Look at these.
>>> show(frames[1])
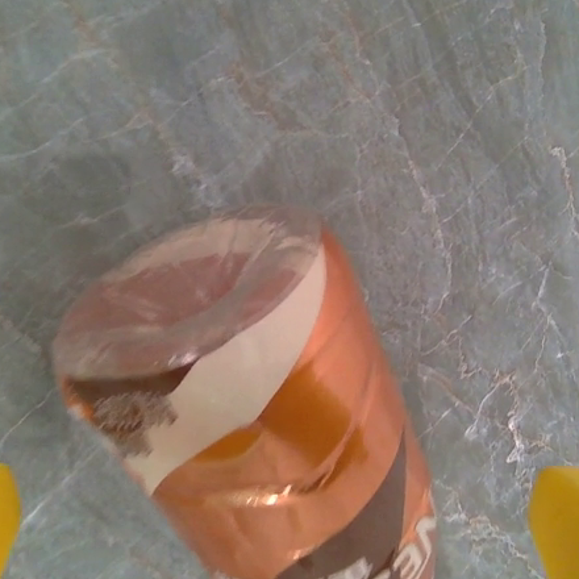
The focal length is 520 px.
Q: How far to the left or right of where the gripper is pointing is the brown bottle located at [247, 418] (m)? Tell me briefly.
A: About 0.004m left.
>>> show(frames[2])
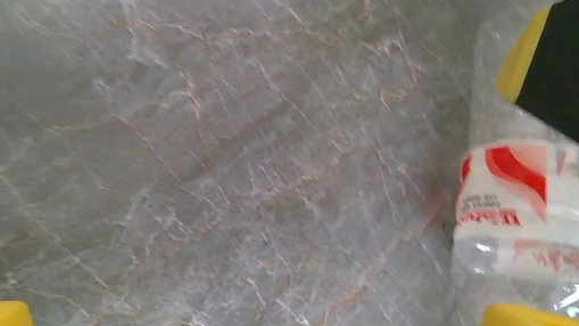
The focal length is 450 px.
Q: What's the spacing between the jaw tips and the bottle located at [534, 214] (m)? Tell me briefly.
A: Around 0.151m to the bottle located at [534, 214].
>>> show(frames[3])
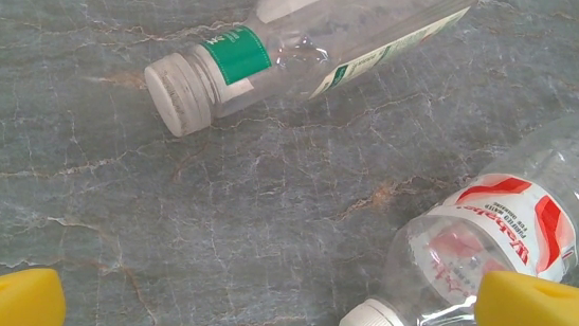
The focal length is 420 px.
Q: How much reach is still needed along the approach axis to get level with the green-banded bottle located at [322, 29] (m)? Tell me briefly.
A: Roughly 0.150m.
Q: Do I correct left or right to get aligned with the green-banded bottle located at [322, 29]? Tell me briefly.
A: Right.
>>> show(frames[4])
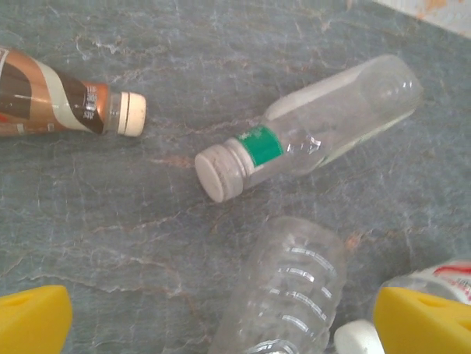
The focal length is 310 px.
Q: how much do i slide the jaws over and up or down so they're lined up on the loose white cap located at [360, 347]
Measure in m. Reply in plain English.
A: 0.086m right and 0.099m down to line up with the loose white cap located at [360, 347].
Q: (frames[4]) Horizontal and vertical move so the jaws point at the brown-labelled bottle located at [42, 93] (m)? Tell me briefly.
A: 0.116m left and 0.041m up.
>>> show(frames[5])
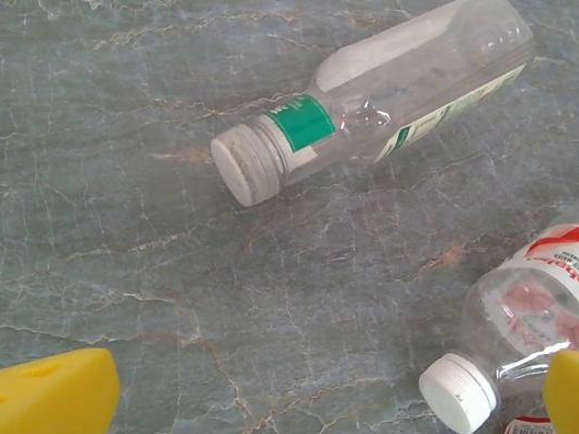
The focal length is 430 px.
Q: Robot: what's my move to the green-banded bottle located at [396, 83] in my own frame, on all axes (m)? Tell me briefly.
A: 0.035m right, 0.033m up and 0.170m forward from the fingertips.
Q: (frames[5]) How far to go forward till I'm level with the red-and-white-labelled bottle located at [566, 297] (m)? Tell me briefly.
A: Roughly 0.096m.
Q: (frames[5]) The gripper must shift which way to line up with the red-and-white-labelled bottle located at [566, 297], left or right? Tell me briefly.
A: Right, judging by the image.
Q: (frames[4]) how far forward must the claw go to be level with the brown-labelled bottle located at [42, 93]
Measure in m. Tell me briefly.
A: 0.131m.
